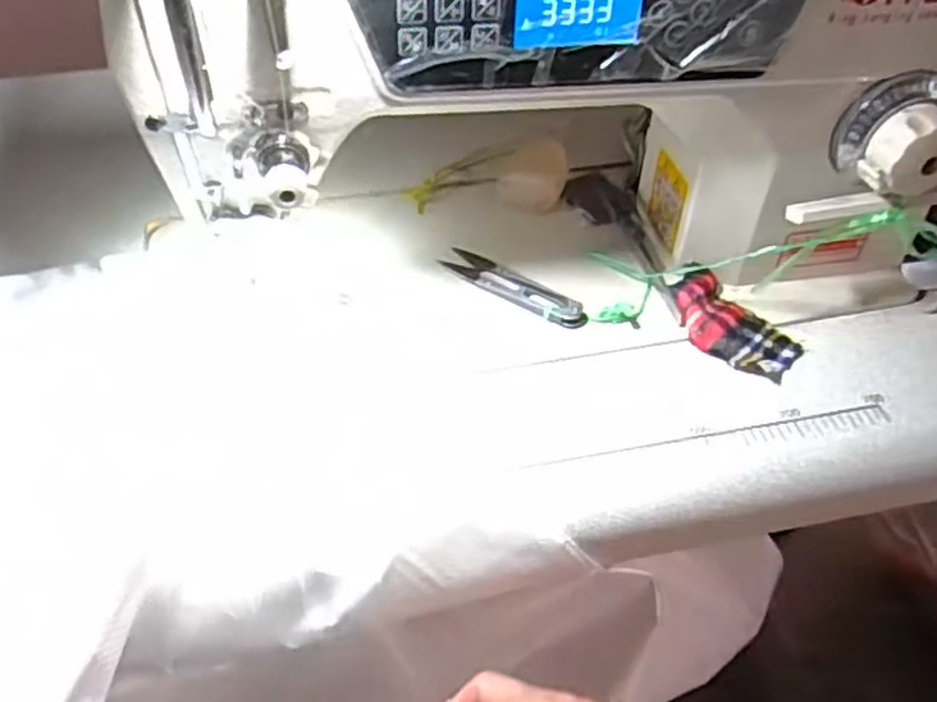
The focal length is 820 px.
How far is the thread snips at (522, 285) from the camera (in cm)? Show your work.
Opposite edges: (442, 261), (581, 327)
Actual span ~ 9.2 cm
Apparent span = sqrt((581 - 442)**2 + (327 - 261)**2) = 154 px
Depth = focal length * actual span / apparent span = 820 * 9.2 / 154 = 49.0 cm
